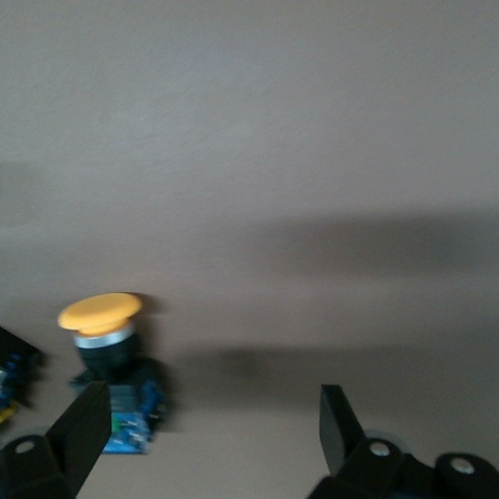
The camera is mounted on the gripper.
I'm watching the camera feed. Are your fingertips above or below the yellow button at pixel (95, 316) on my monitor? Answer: below
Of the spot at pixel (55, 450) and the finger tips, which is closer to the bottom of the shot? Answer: the spot at pixel (55, 450)
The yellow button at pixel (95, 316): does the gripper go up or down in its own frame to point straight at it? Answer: up
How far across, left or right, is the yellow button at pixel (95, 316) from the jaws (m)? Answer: 0.061 m to the left
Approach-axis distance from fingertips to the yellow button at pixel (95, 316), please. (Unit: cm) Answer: 3.4 cm
